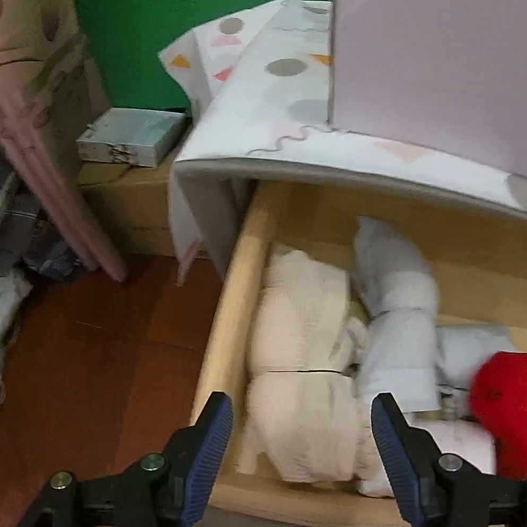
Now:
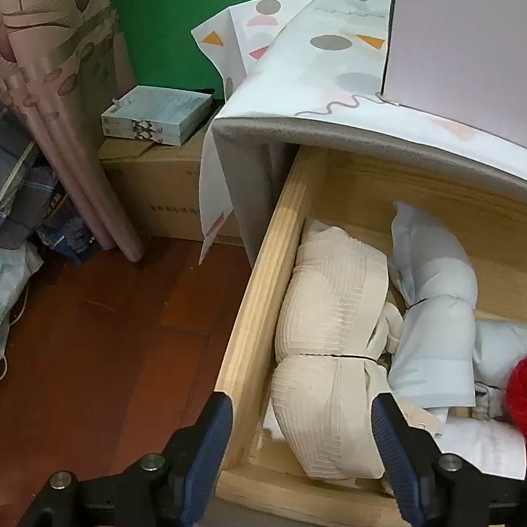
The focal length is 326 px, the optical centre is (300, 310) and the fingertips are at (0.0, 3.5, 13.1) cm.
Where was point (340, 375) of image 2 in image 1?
[307, 388]
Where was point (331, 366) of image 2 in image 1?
[299, 381]
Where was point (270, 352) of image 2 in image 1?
[244, 370]
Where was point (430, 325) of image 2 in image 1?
[392, 336]
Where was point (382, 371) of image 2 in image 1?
[347, 382]
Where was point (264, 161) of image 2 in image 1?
[227, 192]
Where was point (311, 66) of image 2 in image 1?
[266, 97]
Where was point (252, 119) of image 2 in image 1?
[210, 160]
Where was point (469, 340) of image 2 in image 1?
[430, 348]
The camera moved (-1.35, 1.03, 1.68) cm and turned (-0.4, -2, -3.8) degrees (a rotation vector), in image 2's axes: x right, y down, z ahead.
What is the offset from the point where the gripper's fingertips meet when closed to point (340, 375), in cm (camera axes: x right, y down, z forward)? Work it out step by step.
Same point in image 1: (307, 388)
Lens distortion: small
With the camera's turn undone = (307, 388) rotated by (0.4, 2, 3.8) degrees = (313, 386)
Shift in x = 313 - 340 = -27 px
Pixels from centre = 313 - 300 = 13 px
Depth = (focal length * move right - pixels from centre * move ahead) / shift = (326 * (-1.35) - 13 * 1.68) / (-27) = (-440.1 - 21.84) / (-27) = -461.94 / (-27) = 17.1 cm
Right of the camera = (x - centre x) * depth / focal length = (340 - 300) * 17.1 / 326 = 2.1 cm
Down from the camera = (y - centre y) * depth / focal length = (375 - 310) * 17.1 / 326 = 3.4 cm
From the fingertips = (right, down, depth) - fingertips = (2.1, 3.4, 17.1) - (0.0, 3.5, 13.1) = (2.1, -0.1, 4.0) cm
Between the fingers? no
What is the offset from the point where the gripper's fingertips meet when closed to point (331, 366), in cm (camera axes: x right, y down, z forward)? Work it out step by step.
Same point in image 1: (299, 381)
Lens distortion: small
With the camera's turn undone = (299, 381) rotated by (0.4, 2, 3.8) degrees = (306, 379)
Shift in x = 306 - 331 = -25 px
Pixels from centre = 306 - 300 = 6 px
Depth = (focal length * move right - pixels from centre * move ahead) / shift = (326 * (-1.35) - 6 * 1.68) / (-25) = (-440.1 - 10.08) / (-25) = -450.18 / (-25) = 18.0 cm
Right of the camera = (x - centre x) * depth / focal length = (331 - 300) * 18.0 / 326 = 1.7 cm
Down from the camera = (y - centre y) * depth / focal length = (366 - 310) * 18.0 / 326 = 3.1 cm
From the fingertips = (right, down, depth) - fingertips = (1.7, 3.1, 18.0) - (0.0, 3.5, 13.1) = (1.7, -0.4, 4.9) cm
Between the fingers? no
